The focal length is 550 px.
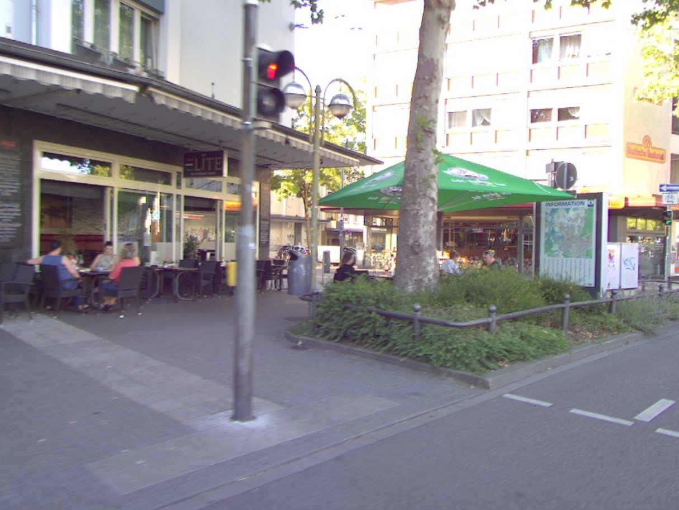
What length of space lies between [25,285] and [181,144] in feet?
19.1

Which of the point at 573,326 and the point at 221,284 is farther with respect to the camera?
the point at 221,284

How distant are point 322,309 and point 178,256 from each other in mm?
8775

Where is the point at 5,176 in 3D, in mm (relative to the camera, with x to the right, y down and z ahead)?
(-5745, -1292, 9265)

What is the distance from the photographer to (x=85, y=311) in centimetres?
968

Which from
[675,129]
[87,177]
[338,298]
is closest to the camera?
[338,298]

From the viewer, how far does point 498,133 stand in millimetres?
28168

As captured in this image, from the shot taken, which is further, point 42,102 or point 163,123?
point 163,123

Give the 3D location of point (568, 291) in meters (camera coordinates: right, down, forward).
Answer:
(3.95, 0.61, 9.77)

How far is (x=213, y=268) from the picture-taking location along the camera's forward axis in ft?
42.3

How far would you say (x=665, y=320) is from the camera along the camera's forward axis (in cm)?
958

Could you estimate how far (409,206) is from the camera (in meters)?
8.82

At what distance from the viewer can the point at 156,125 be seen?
11295mm

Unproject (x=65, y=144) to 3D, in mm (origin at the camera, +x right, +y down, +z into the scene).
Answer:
(-5260, -2027, 10362)

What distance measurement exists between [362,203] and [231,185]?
14.7ft

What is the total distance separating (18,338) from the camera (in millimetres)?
7314

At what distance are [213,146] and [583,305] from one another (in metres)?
8.66

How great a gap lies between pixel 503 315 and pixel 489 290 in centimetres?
111

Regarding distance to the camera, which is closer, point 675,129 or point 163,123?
point 163,123

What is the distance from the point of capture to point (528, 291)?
8286mm

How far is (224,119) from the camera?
9885 millimetres

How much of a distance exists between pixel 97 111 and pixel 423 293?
677cm

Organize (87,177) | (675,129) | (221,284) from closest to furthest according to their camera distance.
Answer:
(87,177), (221,284), (675,129)
